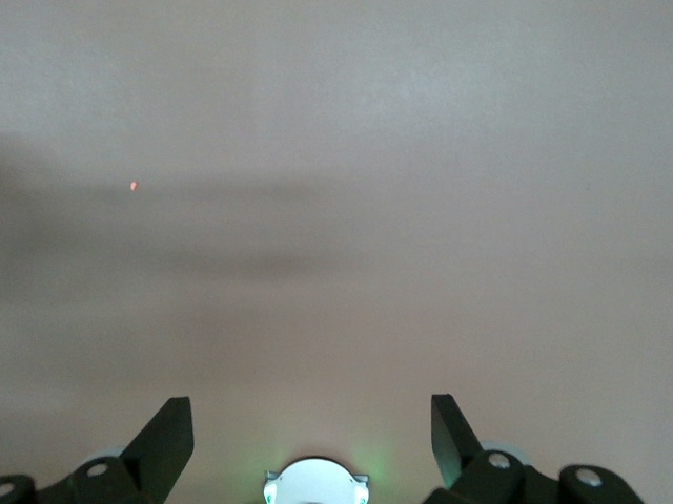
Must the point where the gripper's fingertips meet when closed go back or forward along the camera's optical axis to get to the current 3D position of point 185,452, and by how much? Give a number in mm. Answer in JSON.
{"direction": "back", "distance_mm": 18}

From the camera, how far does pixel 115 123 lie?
0.570 meters

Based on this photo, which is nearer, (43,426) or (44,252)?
(44,252)

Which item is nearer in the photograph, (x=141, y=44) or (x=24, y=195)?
(x=141, y=44)

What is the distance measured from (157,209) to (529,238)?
1.828 feet

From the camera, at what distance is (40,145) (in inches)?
22.86

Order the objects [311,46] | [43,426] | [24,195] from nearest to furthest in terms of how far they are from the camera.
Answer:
[311,46] → [24,195] → [43,426]

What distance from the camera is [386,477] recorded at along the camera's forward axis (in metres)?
0.742

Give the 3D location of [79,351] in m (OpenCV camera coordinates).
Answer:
(-0.437, 0.164, 0.678)

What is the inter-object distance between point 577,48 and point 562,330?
0.413 meters

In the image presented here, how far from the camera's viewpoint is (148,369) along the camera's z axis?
0.686 m

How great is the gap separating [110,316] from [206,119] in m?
0.357

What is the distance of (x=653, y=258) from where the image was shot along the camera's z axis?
2.002 ft

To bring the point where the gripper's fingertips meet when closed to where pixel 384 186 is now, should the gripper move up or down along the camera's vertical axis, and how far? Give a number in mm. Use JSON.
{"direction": "up", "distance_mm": 157}

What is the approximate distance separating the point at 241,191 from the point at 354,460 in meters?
0.515

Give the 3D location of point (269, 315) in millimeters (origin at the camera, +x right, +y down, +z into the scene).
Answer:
(-111, 99, 651)

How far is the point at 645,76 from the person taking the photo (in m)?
0.538

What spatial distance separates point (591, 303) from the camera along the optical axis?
633 mm

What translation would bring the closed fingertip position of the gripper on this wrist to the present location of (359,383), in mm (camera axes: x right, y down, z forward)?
(44, 160, 521)

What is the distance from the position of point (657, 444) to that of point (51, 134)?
3.613ft

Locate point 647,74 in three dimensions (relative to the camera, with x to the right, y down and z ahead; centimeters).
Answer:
(41.0, -24.0, 53.7)

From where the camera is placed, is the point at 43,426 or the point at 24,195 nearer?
the point at 24,195

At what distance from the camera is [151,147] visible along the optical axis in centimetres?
57.8

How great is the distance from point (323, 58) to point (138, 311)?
480 mm

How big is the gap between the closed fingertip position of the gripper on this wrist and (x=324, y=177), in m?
0.455

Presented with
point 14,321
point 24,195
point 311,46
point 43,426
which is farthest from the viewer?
point 43,426

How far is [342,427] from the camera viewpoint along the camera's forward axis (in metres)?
0.712
